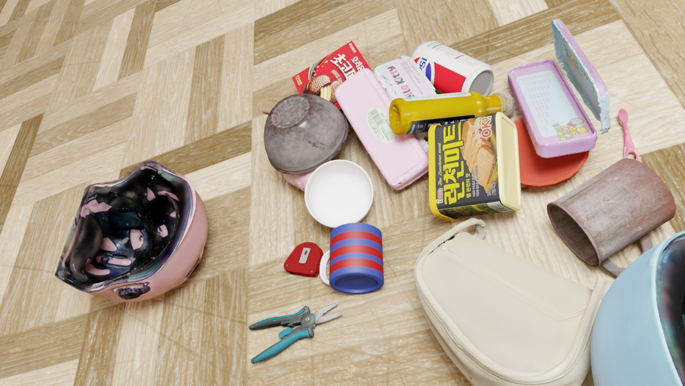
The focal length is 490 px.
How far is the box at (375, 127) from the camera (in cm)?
76.6
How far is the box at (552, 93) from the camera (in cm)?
66.4
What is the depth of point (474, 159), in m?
0.628
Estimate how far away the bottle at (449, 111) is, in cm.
72.8
